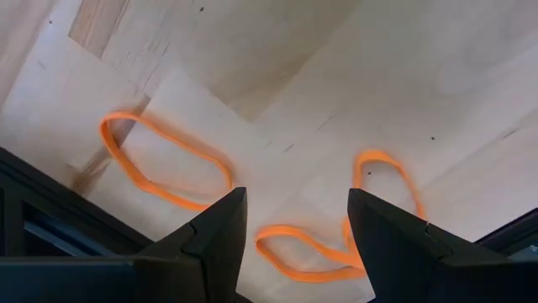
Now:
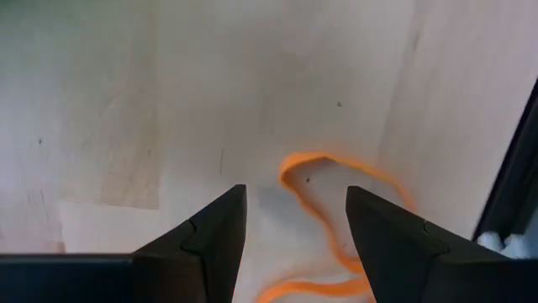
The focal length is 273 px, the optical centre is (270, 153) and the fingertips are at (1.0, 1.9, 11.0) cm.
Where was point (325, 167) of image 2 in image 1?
[387, 170]
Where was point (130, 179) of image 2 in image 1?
[248, 88]
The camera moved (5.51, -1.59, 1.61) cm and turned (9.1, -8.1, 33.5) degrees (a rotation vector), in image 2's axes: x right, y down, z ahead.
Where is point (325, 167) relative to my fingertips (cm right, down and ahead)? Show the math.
In image 1: (387, 170)
Lens distortion: small
Corrected for the turn = (387, 170) rotated by (-9.1, 8.1, -33.5) degrees = (436, 130)
Disparity in x = 436 - 325 = 111 px
Pixels from centre = 436 - 270 = 166 px
Depth = (focal length × move right - pixels from centre × move ahead) / disparity = (273 × 5.51 - 166 × 1.61) / 111 = (1504.23 - 267.26) / 111 = 1236.97 / 111 = 11.1 cm
Right of the camera = (x - centre x) × depth / focal length = (325 - 270) × 11.1 / 273 = 2.2 cm
Down from the camera = (y - centre y) × depth / focal length = (167 - 153) × 11.1 / 273 = 0.6 cm
From the fingertips = (right, down, depth) - fingertips = (2.2, 0.6, 11.1) - (1.0, 1.9, 11.0) = (1.2, -1.3, 0.1) cm
Between the fingers? maybe
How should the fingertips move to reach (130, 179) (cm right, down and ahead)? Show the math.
In image 1: (248, 88)
Lens distortion: small
Corrected for the turn = (248, 88) rotated by (-9.1, 8.1, -33.5) degrees = (266, 142)
Disparity in x = 266 - 130 = 136 px
Pixels from centre = 266 - 270 = -4 px
Depth = (focal length × move right - pixels from centre × move ahead) / disparity = (273 × 5.51 - (-4) × 1.61) / 136 = (1504.23 - (-6.44)) / 136 = 1510.67 / 136 = 11.1 cm
Right of the camera = (x - centre x) × depth / focal length = (130 - 270) × 11.1 / 273 = -5.7 cm
Down from the camera = (y - centre y) × depth / focal length = (179 - 153) × 11.1 / 273 = 1.1 cm
From the fingertips = (right, down, depth) - fingertips = (-5.7, 1.1, 11.1) - (1.0, 1.9, 11.0) = (-6.7, -0.8, 0.1) cm
Between the fingers? no
